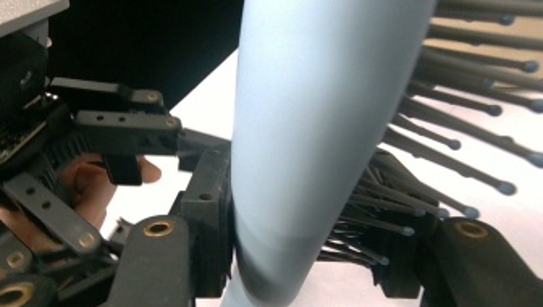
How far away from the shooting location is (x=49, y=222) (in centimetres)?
12.7

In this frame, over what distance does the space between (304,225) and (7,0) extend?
15.2cm

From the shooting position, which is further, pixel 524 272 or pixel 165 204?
pixel 165 204

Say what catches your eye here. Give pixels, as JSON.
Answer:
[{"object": "bristles", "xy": [495, 110]}]

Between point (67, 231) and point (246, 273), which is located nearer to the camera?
point (246, 273)

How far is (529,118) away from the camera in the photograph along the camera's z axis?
0.214 metres

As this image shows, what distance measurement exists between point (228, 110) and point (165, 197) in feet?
0.441

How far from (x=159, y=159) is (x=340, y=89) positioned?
42.2 centimetres

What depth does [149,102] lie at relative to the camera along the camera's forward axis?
7.07 inches

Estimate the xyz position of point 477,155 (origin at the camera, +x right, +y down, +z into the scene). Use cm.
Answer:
(12.6, 0.2, 21.5)

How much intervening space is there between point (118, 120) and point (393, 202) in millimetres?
136

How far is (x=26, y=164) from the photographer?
146mm

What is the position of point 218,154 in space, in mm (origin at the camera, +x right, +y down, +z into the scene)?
(-15, 0, 102)

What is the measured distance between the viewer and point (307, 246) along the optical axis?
72mm

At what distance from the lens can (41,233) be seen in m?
0.138

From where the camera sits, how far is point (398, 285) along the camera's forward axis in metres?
0.083

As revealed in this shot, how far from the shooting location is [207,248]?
0.250 ft

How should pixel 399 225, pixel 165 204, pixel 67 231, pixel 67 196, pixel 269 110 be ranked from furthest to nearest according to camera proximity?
pixel 165 204, pixel 67 196, pixel 67 231, pixel 399 225, pixel 269 110
